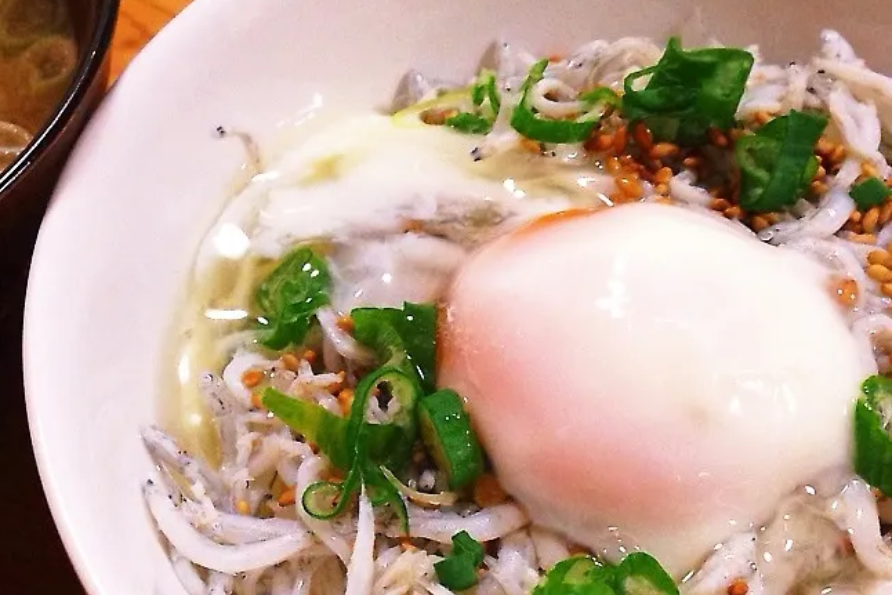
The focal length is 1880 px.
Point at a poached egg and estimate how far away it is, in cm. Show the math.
Pixel: (649, 376)
Edge pixels: (442, 326), (848, 421)
Apparent size = sqrt((848 - 442)^2 + (421 - 326)^2) = 417 px
Physical size: about 5.0 cm
Distance from the camera = focal length * physical size / apparent size = 1880 * 5.0 / 417 = 22.5 cm
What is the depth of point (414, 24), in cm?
27.2
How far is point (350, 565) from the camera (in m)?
0.23
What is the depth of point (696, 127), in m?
0.26
